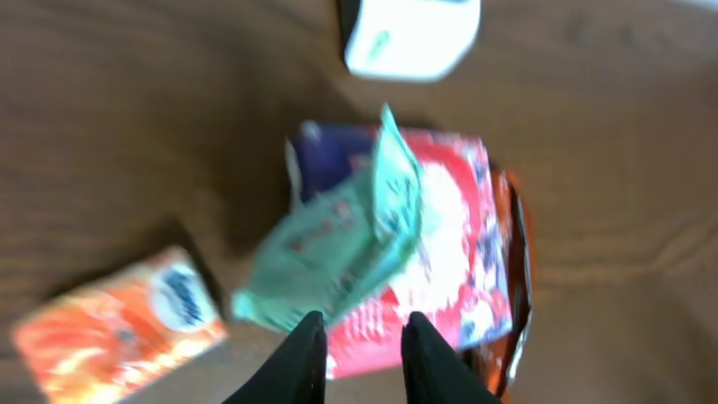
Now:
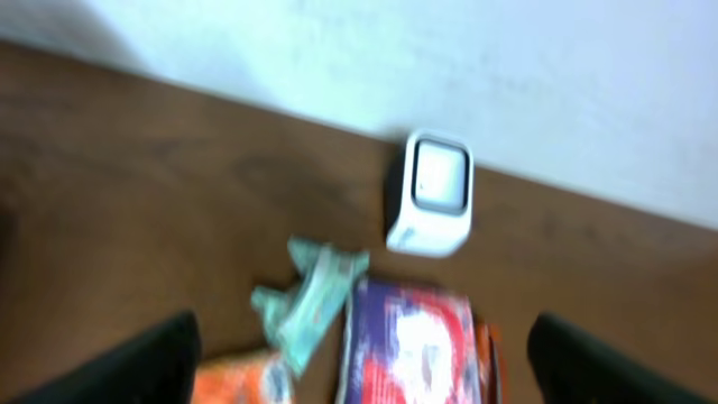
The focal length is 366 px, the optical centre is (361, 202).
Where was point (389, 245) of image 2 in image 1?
[353, 66]
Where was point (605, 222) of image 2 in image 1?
[642, 21]
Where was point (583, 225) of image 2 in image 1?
[617, 25]
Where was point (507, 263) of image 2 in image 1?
[522, 84]
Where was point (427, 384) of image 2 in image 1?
[429, 269]
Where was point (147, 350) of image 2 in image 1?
on the gripper
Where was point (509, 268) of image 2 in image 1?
[525, 91]
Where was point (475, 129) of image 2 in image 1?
out of view
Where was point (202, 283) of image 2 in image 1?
[25, 159]
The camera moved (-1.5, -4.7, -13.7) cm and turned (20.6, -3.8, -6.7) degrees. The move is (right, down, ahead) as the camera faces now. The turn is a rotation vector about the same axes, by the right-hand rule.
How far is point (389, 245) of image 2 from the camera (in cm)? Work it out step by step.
Same point in image 1: (353, 66)
Lens distortion: small
Without the rotation = (353, 66) rotated by (-20.6, 3.8, 6.7) degrees = (385, 204)
Disparity in y = 204 - 245 = -41 px
Pixels from centre = 204 - 202 = 2 px
Depth = (focal length * move down - pixels from centre * move ahead) / disparity = (366 * (-4.7) - 2 * (-13.7)) / (-41) = (-1720.2 - (-27.4)) / (-41) = -1692.8 / (-41) = 41.3 cm
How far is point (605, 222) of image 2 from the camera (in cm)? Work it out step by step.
Same point in image 1: (642, 21)
Lens distortion: small
Without the rotation = (642, 21) rotated by (-20.6, 3.8, 6.7) degrees = (666, 193)
Disparity in x = 666 - 605 = 61 px
Pixels from centre = 666 - 361 = 305 px
Depth = (focal length * move right - pixels from centre * move ahead) / disparity = (366 * (-1.5) - 305 * (-13.7)) / 61 = (-549 - (-4178.5)) / 61 = 3629.5 / 61 = 59.5 cm
